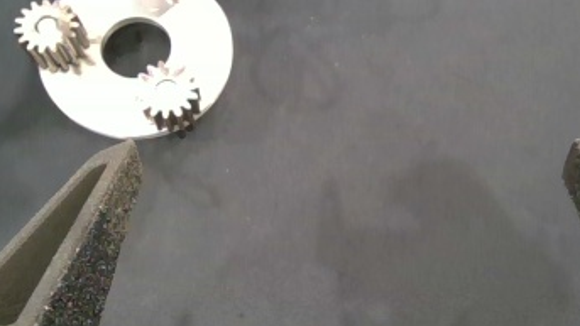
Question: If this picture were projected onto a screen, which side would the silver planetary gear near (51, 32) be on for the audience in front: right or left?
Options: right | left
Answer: left

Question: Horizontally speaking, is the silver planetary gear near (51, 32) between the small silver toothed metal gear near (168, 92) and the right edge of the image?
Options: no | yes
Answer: no

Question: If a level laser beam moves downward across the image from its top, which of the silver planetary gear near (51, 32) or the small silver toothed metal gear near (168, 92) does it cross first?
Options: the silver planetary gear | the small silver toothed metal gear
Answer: the silver planetary gear

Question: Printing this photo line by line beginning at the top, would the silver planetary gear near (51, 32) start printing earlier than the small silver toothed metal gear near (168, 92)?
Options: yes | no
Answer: yes

